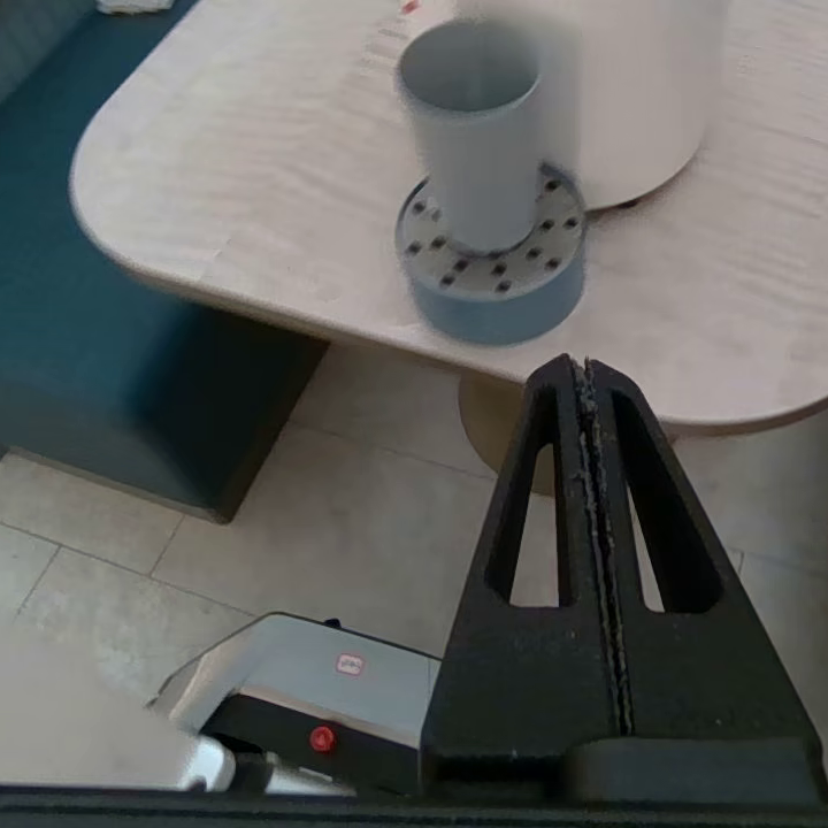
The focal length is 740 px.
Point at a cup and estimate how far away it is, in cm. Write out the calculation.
Position in the image: (468, 70)
Endpoints: (416, 138), (542, 132)
Size in pixels = √((542 − 416)² + (138 − 132)²) = 126 px
True size ≈ 6.6 cm
Depth = focal length × true size ÷ size in pixels = 740 × 6.6 ÷ 126 = 38.8 cm
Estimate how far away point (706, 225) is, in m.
0.506
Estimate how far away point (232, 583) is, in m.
1.182
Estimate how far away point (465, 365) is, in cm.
47.0
